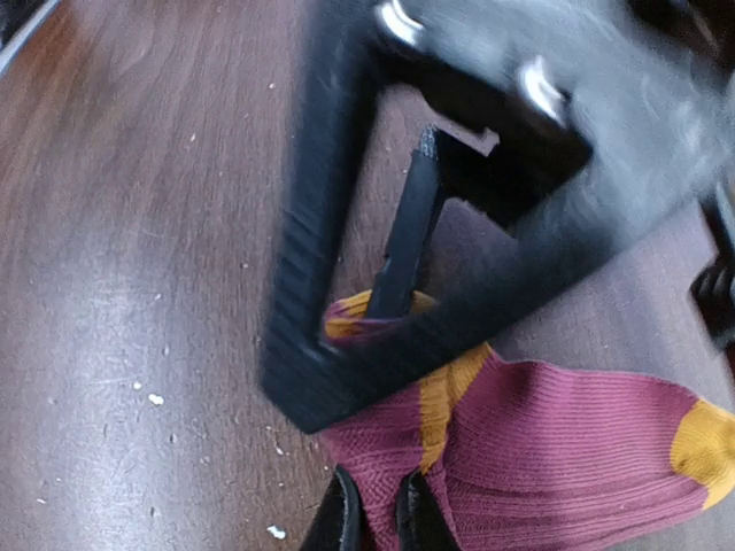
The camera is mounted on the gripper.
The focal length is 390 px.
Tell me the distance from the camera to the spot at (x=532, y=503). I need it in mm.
It's roughly 106 mm from the lens.
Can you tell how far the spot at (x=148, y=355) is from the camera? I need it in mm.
Its depth is about 101 mm.
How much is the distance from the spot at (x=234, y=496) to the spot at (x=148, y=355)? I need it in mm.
It comes to 48 mm.
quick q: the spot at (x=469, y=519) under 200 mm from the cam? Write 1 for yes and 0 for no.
1
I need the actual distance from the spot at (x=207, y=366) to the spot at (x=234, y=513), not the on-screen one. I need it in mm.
It comes to 43 mm.
